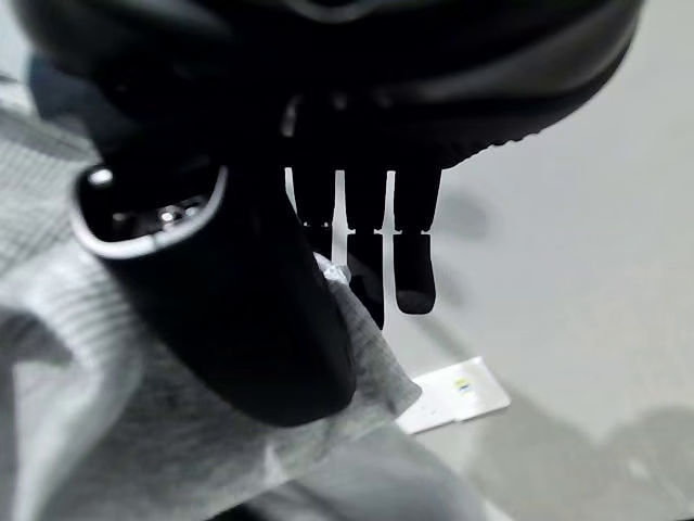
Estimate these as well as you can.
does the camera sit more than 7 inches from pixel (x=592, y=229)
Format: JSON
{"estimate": true}
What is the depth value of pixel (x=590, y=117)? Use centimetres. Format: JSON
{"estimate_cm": 40.8}
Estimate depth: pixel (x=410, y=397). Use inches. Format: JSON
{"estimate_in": 4.7}
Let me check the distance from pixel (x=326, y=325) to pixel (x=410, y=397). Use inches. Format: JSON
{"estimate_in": 2.4}
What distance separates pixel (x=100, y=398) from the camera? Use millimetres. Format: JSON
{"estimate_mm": 67}
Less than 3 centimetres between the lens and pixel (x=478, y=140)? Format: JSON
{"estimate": false}
